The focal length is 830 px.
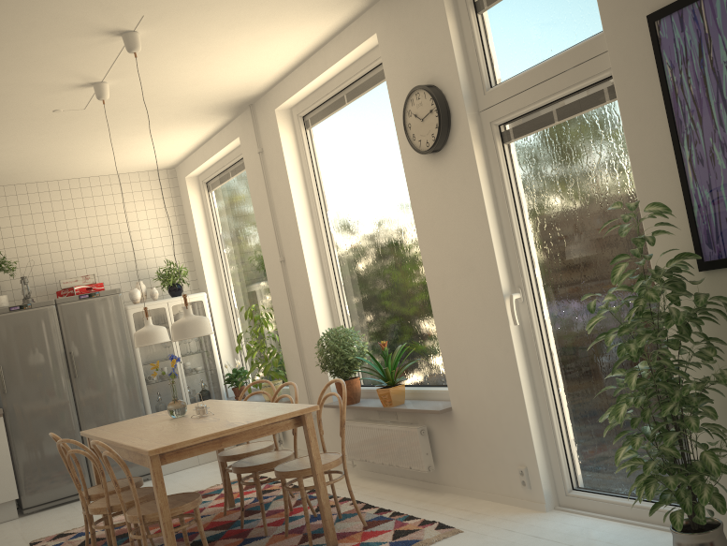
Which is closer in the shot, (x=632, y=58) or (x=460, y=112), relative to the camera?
(x=632, y=58)

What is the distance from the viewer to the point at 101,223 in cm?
804

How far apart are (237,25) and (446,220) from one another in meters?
1.62

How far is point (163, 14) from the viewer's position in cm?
433

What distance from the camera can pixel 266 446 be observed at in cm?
544

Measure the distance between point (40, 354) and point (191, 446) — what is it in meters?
3.63

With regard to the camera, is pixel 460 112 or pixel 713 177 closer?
pixel 713 177

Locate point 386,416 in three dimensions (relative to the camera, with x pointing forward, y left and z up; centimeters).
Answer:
(548, -16, -95)

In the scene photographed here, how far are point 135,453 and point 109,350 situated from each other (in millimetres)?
3415

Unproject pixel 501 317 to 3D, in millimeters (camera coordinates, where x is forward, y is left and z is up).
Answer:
(4276, -710, -227)

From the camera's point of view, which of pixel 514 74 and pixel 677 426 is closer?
pixel 677 426

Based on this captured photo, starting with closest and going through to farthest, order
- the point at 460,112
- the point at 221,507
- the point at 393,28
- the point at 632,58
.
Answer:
the point at 632,58, the point at 460,112, the point at 393,28, the point at 221,507

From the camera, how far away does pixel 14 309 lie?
710 cm

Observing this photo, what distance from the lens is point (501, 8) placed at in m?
4.08

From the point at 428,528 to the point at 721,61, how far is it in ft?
8.69

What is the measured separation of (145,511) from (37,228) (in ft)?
14.4

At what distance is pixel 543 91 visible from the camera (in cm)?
386

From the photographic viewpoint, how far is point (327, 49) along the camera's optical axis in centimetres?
538

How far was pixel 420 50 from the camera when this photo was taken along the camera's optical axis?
4507 mm

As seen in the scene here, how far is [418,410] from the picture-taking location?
195 inches

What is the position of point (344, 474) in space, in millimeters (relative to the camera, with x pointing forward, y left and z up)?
(4580, 103, -1114)

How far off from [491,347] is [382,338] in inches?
57.2

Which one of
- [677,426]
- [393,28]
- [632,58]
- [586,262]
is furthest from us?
[393,28]
